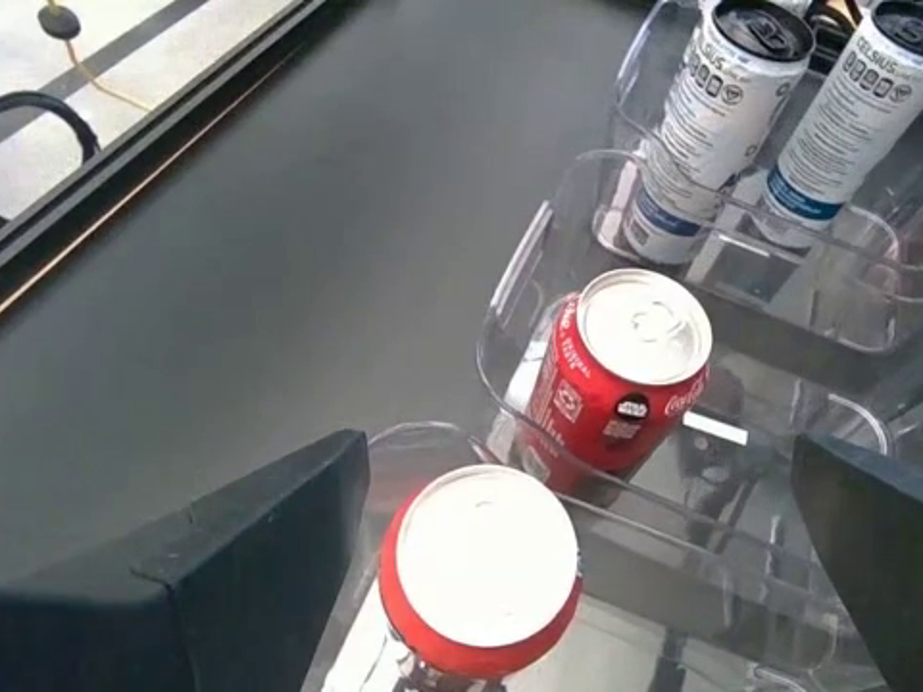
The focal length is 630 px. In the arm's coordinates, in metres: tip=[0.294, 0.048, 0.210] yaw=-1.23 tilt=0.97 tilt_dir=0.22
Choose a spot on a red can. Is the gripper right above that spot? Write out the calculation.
Red can: at (481, 573)
Spot straight below the gripper: (517, 590)
Error right in the image ≈ -0.011 m
Error up in the image ≈ 0.005 m
Image right, in the arm's axes = (cos(yaw), sin(yaw)) = (cos(-1.23), sin(-1.23)) = (0.334, -0.942)
Image up, in the arm's axes = (-sin(yaw), cos(yaw)) = (0.942, 0.334)
Move = error right · image right + error up · image up = -0.011 · (0.334, -0.942) + 0.005 · (0.942, 0.334) = (0.001, 0.012) m
New position = tip + move = (0.294, 0.048) + (0.001, 0.012) = (0.295, 0.060) m
Length of the move = √(0.001² + 0.012²) = 0.012 m
Lined up (within 0.02 m)? 0.012 < 0.02, so yes
